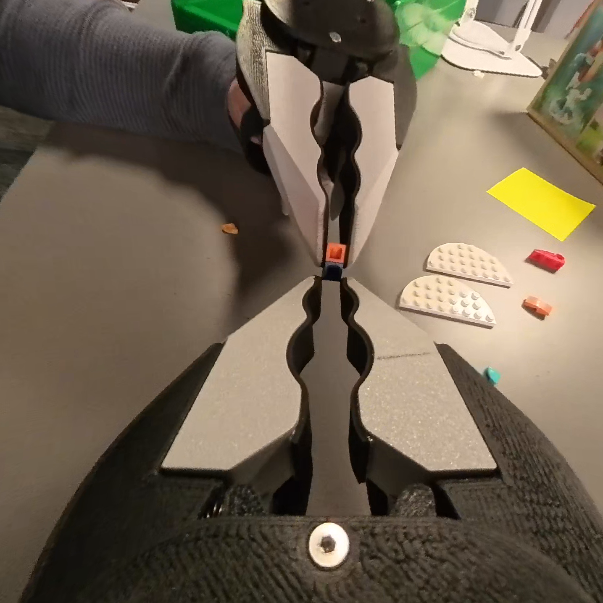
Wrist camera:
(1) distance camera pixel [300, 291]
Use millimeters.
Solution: 120 mm.
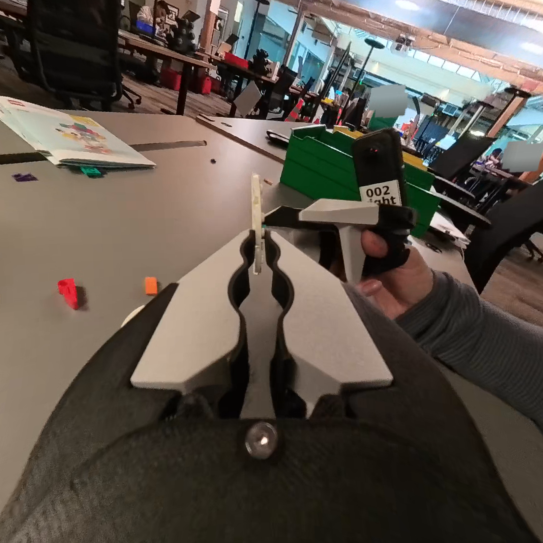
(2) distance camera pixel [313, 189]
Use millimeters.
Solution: 513 mm.
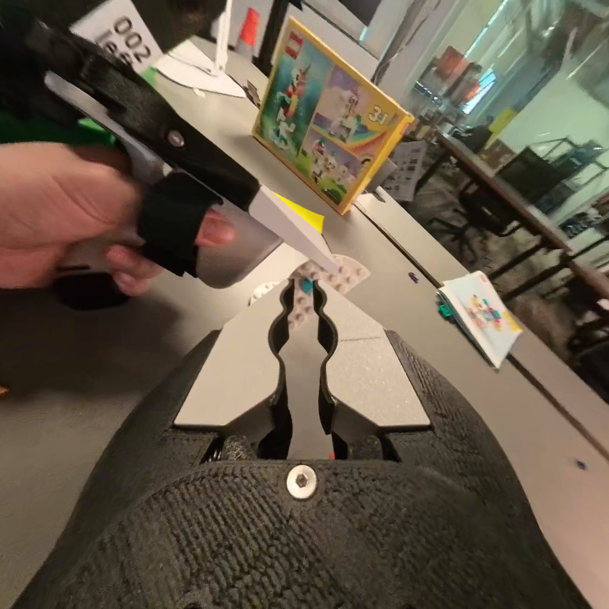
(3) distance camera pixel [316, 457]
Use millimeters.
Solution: 167 mm.
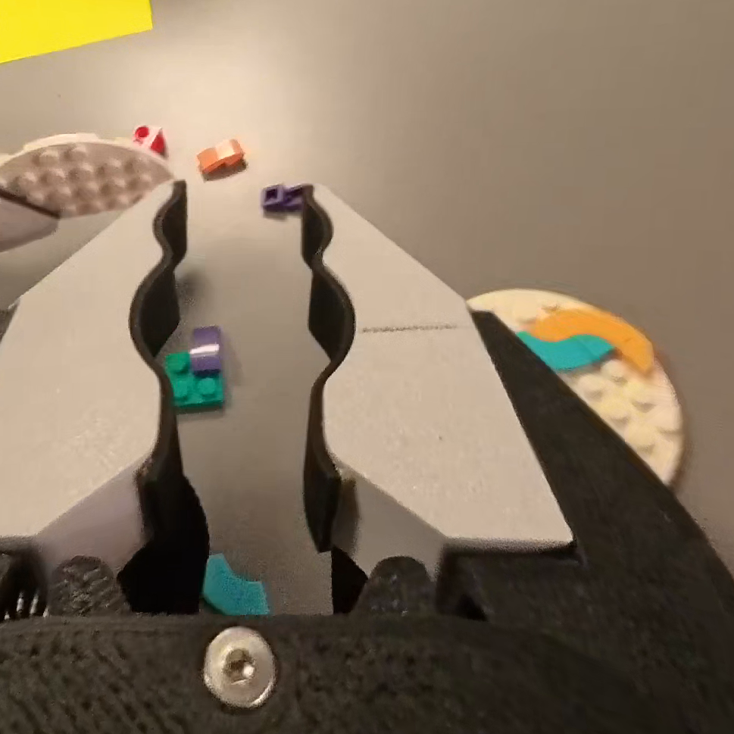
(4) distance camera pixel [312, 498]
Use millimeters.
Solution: 82 mm.
